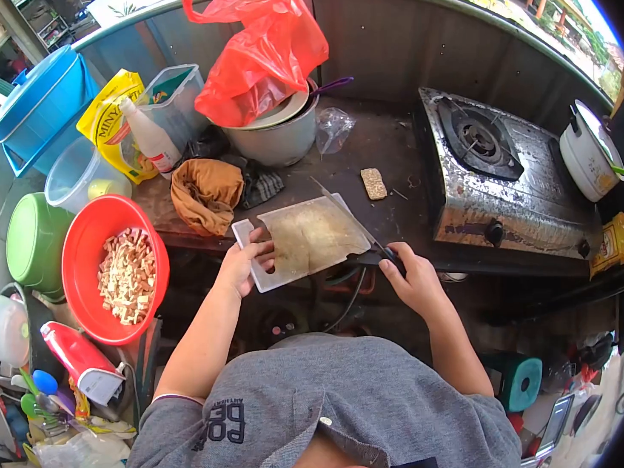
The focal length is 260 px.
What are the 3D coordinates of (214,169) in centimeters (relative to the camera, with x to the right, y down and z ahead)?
(-19.6, -13.3, 49.9)

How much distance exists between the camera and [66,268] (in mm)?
434

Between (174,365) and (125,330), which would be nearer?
(174,365)

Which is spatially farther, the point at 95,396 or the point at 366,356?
the point at 95,396

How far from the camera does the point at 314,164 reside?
60.2 centimetres

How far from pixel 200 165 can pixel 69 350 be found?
1.623 feet

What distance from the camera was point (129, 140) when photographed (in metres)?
0.52

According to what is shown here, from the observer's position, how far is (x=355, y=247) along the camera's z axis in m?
0.51

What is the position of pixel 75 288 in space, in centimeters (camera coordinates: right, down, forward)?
(-58.1, 14.0, 44.2)

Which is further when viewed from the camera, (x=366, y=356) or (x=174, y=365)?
(x=174, y=365)

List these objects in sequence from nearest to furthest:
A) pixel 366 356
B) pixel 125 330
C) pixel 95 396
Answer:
pixel 366 356 < pixel 95 396 < pixel 125 330

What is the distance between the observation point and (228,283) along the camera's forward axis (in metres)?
0.39

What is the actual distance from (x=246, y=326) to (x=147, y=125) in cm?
107.7

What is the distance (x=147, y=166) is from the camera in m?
0.57

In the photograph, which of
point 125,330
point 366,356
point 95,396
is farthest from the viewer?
point 125,330

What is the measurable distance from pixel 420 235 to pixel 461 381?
31.1 cm

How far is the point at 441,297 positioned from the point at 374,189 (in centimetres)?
29.3

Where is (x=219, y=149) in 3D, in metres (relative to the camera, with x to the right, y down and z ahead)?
(-0.213, -0.202, 0.569)

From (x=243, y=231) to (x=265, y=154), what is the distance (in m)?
0.19

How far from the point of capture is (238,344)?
1.17 metres

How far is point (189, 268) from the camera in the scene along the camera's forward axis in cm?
109.1

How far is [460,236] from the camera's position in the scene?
0.47 metres

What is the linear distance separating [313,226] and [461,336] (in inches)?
13.11
